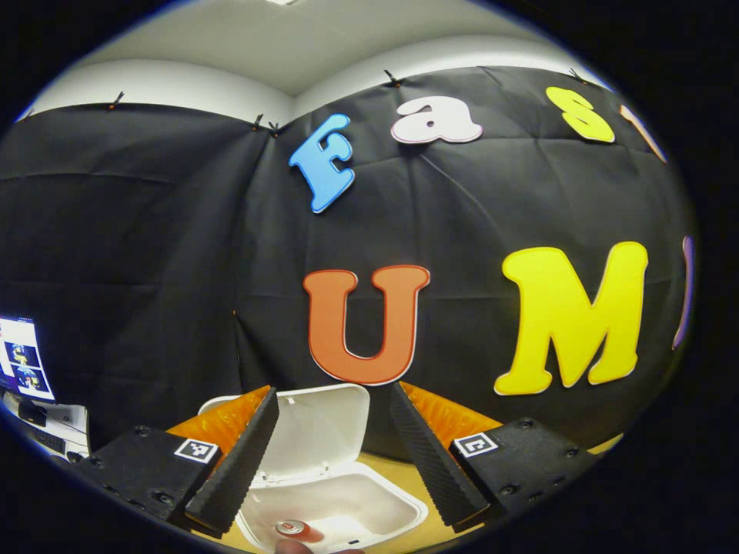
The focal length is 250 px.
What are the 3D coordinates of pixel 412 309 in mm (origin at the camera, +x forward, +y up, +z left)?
(477, -72, -87)

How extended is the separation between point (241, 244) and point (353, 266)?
0.410m

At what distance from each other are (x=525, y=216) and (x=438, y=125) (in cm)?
33.0

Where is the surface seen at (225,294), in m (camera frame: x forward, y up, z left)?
(0.668, -0.060, 0.446)

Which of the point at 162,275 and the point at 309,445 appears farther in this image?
the point at 162,275

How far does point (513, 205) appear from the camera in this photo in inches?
15.79

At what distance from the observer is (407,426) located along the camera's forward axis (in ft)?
0.337

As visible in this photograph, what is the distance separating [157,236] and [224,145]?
452mm

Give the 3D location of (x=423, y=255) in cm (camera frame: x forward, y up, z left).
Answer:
(48.4, 4.8, -10.9)

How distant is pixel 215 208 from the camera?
651 mm

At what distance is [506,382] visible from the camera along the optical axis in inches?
14.45

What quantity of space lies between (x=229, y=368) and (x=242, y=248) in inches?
17.55

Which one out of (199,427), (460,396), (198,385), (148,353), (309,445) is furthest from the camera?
(198,385)

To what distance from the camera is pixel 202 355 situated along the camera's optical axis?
1.931 ft

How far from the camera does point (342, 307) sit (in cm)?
55.0

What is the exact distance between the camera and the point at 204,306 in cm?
61.6

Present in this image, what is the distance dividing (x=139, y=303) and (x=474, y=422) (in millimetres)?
804

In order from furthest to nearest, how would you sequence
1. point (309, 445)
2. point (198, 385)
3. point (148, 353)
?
point (198, 385) > point (148, 353) > point (309, 445)

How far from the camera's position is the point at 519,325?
0.375 m

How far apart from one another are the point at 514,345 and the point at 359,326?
32.5 cm

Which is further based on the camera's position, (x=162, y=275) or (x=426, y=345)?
(x=162, y=275)

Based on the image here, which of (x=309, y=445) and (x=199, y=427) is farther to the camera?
(x=309, y=445)

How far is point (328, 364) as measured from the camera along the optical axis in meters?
0.543
